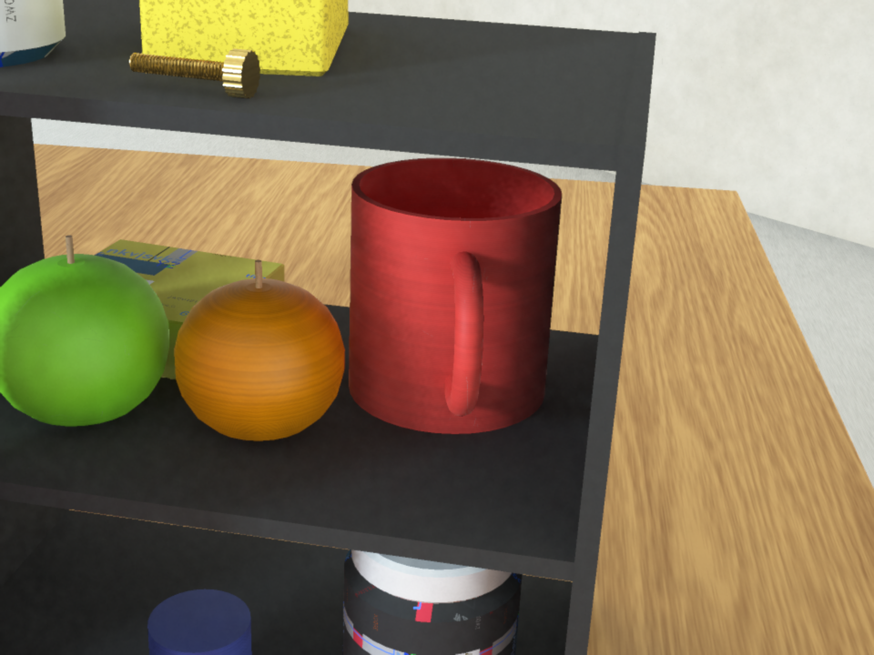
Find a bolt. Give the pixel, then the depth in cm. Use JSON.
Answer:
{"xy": [229, 71], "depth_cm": 35.3}

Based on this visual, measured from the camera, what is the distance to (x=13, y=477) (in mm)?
419

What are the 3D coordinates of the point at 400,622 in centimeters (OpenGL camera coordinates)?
(-1.4, -11.0, -44.5)

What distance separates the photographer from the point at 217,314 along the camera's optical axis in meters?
0.42

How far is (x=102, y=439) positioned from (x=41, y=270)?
0.07 meters

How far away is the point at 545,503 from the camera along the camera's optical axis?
41.7 centimetres

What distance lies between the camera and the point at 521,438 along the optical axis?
459 millimetres

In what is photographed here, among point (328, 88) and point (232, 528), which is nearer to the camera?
point (328, 88)

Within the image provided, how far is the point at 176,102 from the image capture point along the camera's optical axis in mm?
354

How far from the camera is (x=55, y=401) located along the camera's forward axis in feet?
1.40

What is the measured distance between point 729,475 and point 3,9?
0.51 meters

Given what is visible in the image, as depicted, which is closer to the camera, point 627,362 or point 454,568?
point 454,568

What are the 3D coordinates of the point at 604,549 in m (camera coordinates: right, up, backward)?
(0.091, -0.120, -0.650)

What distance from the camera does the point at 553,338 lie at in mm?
546

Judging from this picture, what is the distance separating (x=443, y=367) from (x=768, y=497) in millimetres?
333

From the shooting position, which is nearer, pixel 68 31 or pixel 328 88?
pixel 328 88

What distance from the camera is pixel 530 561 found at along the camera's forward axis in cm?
38.9

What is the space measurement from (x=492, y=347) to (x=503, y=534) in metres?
0.08
